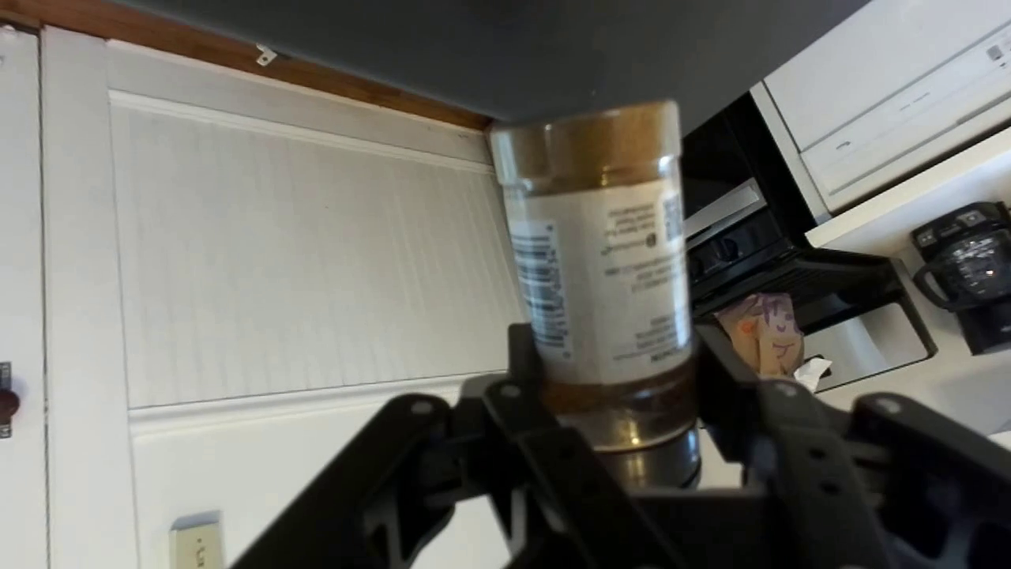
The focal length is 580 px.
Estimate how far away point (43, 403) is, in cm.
100.6
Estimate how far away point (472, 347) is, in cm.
166.5
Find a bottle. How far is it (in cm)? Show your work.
Position in the image: (602, 268)
Edges: (528, 315), (688, 290)
Size in pixels = sqrt((688 - 528)^2 + (315 - 290)^2) = 162 px
Real size ≈ 3.9 cm
Distance from the camera = focal length * real size / size in pixels = 580 * 3.9 / 162 = 14.0 cm
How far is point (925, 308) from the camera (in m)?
1.515
